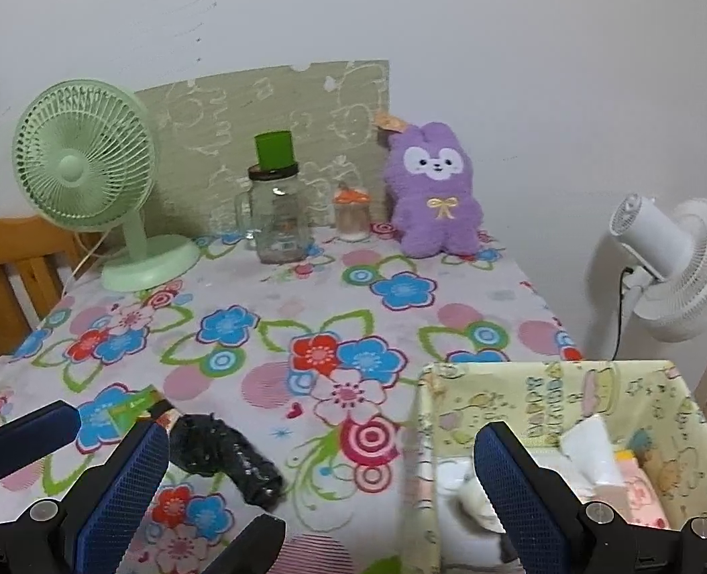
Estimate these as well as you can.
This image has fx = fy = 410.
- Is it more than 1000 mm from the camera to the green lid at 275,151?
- No.
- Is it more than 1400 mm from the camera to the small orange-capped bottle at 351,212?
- No.
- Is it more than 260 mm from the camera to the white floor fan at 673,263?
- Yes.
